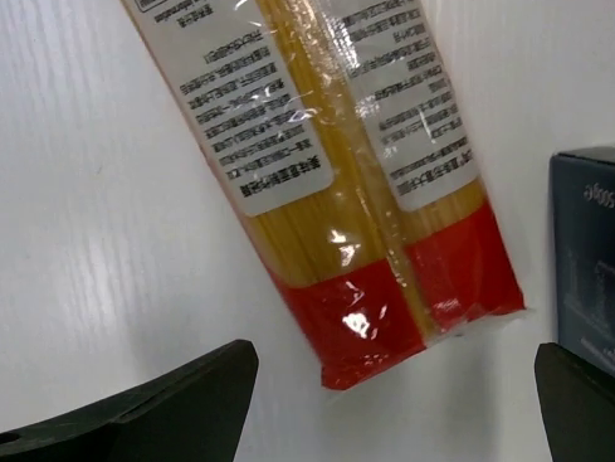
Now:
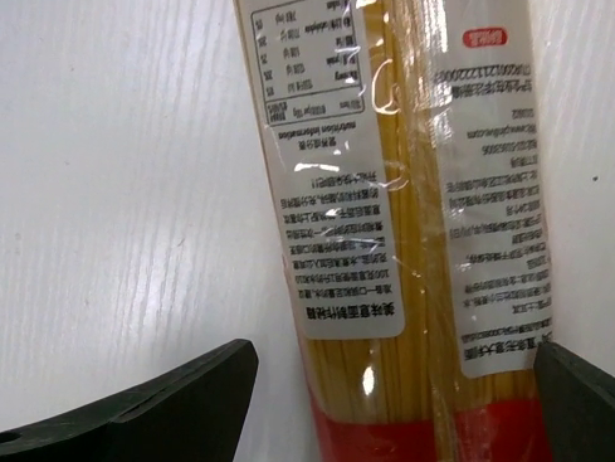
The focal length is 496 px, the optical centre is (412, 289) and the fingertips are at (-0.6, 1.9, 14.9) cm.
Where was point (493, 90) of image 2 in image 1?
out of view
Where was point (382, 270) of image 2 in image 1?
[297, 126]
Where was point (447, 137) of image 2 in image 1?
out of view
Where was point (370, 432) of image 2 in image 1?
[334, 285]
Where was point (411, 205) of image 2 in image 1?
[303, 54]
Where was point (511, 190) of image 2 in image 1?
[392, 16]
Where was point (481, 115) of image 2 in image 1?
out of view
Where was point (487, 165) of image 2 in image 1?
out of view
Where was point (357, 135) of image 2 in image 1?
out of view
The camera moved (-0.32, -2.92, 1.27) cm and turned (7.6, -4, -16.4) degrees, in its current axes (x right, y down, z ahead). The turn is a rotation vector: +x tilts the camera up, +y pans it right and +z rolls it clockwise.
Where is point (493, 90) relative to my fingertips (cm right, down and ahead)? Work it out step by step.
Match in image 1: out of view, so can't triangulate
Estimated depth ≈ 13.2 cm
Right of the camera = (x - centre x) * depth / focal length = (493 - 412) * 13.2 / 496 = 2.2 cm
Down from the camera = (y - centre y) * depth / focal length = (90 - 289) * 13.2 / 496 = -5.3 cm
From the fingertips = (right, down, depth) - fingertips = (2.2, -5.3, 13.2) - (-0.6, 1.9, 14.9) = (2.8, -7.2, -1.7) cm
If I closed now, would that point be between the fingertips? no
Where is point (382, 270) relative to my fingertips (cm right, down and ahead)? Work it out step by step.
Match in image 1: (297, 126)
Lens distortion: small
Without the rotation = (297, 126) rotated by (-7.6, 4, 16.4) degrees = (375, 177)
Parallax in y = 177 - 270 = -93 px
Pixels from centre = 177 - 289 = -112 px
Depth = (focal length * move down - pixels from centre * move ahead) / parallax = (496 * (-2.92) - (-112) * 1.27) / (-93) = (-1448.32 - (-142.24)) / (-93) = -1306.08 / (-93) = 14.0 cm
Right of the camera = (x - centre x) * depth / focal length = (382 - 412) * 14.0 / 496 = -0.8 cm
Down from the camera = (y - centre y) * depth / focal length = (270 - 289) * 14.0 / 496 = -0.5 cm
From the fingertips = (right, down, depth) - fingertips = (-0.8, -0.5, 14.0) - (-0.6, 1.9, 14.9) = (-0.2, -2.4, -0.9) cm
If I closed now, would that point be between the fingertips? no
